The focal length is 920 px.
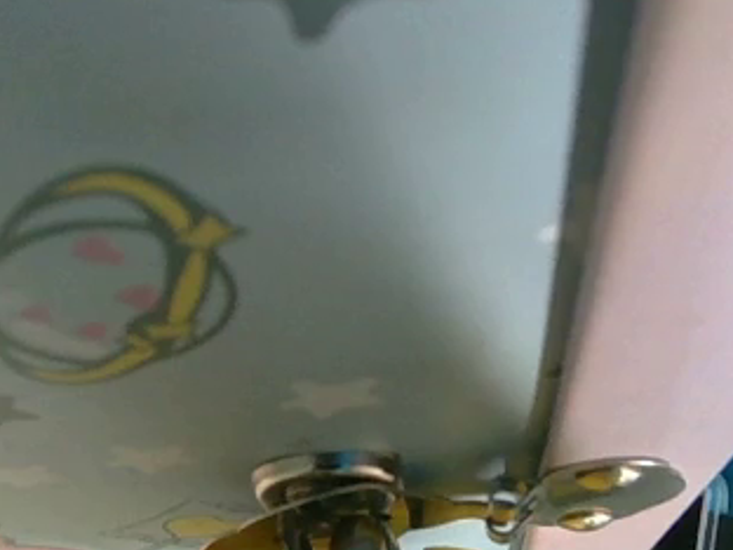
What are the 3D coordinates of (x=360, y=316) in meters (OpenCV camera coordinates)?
(0.000, 0.003, 0.061)

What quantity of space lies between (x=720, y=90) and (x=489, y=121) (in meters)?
0.011

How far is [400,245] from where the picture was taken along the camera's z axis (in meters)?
0.055

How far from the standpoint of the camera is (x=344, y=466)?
7.7 centimetres

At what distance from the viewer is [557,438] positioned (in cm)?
7.6

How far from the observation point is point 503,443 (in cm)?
7.6

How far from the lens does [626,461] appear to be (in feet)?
0.266

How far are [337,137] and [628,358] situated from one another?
3.0cm

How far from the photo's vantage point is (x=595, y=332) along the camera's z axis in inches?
2.45

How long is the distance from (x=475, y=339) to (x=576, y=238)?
0.012 m

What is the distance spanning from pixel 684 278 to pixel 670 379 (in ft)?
0.045

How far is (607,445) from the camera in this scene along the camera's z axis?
0.078 m

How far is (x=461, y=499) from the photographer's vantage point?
3.36 inches

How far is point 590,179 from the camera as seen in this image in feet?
0.162

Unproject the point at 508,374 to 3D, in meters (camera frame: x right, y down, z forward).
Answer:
(0.010, 0.007, 0.067)

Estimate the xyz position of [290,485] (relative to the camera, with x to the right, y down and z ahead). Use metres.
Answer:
(-0.007, 0.018, 0.079)
